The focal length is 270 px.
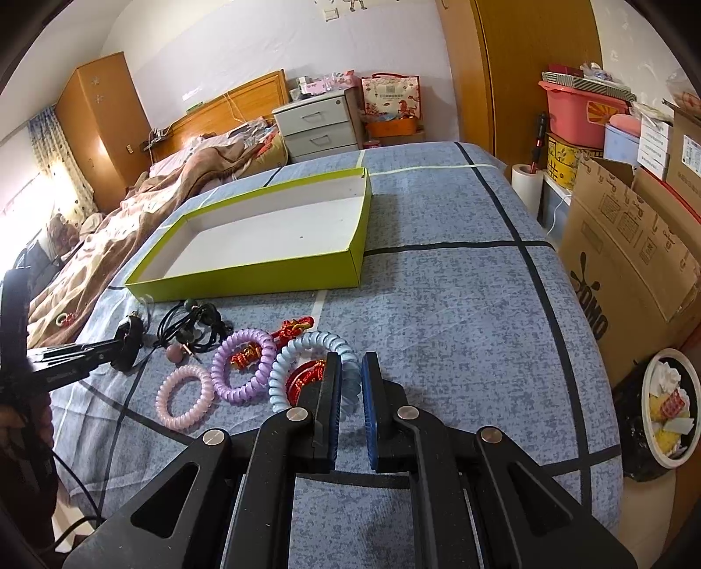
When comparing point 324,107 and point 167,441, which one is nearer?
point 167,441

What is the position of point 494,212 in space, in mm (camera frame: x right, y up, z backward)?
(133, 74, -213)

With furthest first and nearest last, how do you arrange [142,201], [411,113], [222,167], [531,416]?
[411,113] → [142,201] → [222,167] → [531,416]

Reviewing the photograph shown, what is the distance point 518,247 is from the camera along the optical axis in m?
0.177

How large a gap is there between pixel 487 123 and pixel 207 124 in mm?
1892

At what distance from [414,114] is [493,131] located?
0.708 m

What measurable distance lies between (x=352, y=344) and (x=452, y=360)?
59mm

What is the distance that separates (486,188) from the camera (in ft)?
0.804

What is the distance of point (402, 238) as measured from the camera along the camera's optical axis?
21.6 cm

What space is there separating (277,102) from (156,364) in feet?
5.939

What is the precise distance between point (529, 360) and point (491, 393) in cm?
3.0

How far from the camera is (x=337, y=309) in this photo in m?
0.181

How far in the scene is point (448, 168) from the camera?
29.6 cm

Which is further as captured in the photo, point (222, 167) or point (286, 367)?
point (222, 167)

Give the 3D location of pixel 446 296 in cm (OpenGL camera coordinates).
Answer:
(6.2, -0.2, -16.5)

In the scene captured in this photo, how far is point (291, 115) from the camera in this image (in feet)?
3.759

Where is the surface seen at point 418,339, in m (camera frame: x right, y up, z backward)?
(0.040, -0.026, -0.148)

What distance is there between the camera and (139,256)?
368 millimetres

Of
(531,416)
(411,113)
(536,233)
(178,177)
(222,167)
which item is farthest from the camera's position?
(411,113)

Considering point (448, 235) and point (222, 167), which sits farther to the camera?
point (222, 167)

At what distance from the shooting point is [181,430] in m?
0.135

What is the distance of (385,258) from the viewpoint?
20.4cm

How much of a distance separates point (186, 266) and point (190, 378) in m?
0.169
